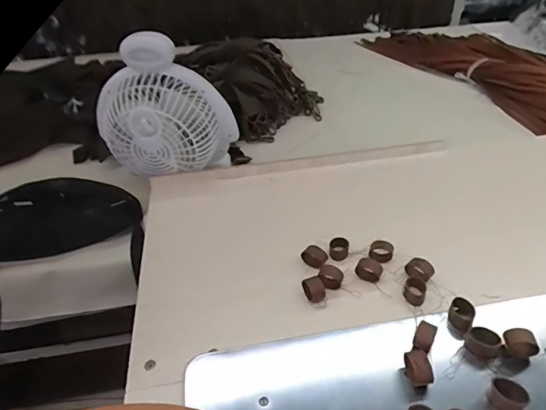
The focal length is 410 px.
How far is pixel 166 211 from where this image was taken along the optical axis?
64.5 cm

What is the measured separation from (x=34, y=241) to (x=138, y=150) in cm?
23.0

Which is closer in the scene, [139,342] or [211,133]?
[139,342]

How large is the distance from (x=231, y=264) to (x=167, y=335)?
0.129m

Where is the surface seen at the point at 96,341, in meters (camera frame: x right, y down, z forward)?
(-0.342, 0.265, 0.790)

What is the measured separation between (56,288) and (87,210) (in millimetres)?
132

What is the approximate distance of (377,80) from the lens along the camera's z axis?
1230 mm

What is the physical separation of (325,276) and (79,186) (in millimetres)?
452

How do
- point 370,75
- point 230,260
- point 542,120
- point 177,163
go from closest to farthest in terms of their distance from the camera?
point 230,260 < point 177,163 < point 542,120 < point 370,75

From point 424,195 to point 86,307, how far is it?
1.886 feet

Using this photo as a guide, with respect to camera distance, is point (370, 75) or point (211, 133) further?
point (370, 75)

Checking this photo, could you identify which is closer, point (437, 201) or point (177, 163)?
point (437, 201)

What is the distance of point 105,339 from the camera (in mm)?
793

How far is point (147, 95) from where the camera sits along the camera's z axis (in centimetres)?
66.7

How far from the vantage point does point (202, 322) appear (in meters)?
0.477

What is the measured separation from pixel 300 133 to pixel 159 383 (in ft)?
2.333

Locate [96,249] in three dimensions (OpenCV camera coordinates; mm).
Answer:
(-287, 73, 662)

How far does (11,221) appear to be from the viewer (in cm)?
66.7

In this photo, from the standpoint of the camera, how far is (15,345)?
29.91 inches

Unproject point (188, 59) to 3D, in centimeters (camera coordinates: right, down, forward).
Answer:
(-21.0, -36.2, 101.3)

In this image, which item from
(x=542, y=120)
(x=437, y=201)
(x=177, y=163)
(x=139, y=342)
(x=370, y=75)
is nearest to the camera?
(x=139, y=342)

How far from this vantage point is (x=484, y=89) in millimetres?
1157

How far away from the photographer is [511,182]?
0.701 meters
